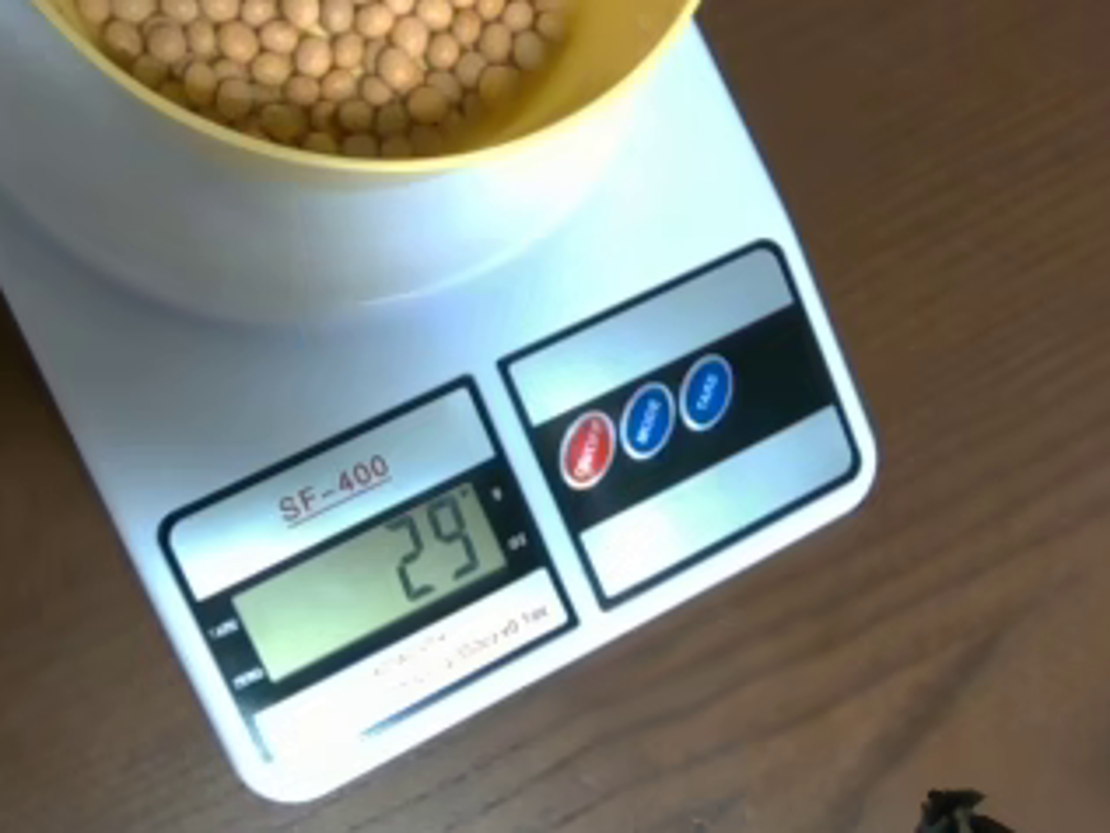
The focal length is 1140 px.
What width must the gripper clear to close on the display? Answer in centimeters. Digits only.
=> 1.8
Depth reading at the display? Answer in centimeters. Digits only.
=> 22.5
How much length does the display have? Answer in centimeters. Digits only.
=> 5.2
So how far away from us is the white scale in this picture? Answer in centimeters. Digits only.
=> 22.6
